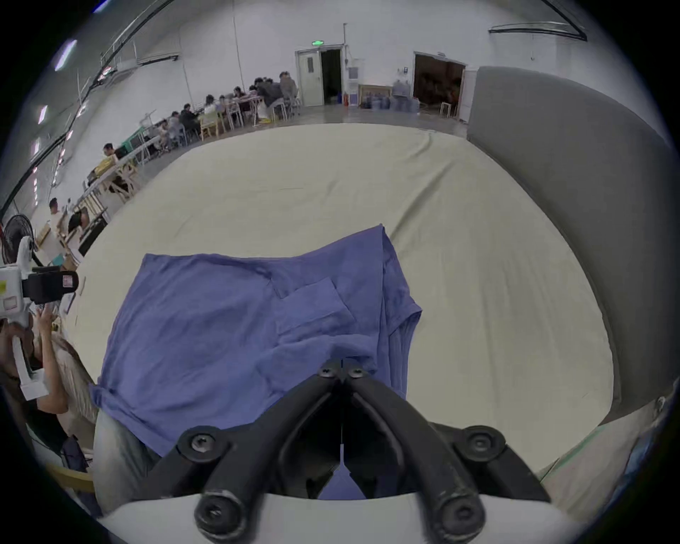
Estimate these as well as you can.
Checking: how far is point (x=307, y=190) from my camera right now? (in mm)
Roughly 470 mm
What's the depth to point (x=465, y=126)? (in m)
Roughly 3.935 m
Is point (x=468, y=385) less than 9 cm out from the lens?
No
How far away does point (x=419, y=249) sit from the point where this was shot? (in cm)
Roughly 33.1 cm
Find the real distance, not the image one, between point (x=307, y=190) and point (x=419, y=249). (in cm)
Roughly 30.8 cm
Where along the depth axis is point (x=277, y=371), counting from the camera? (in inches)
Roughly 8.3 in
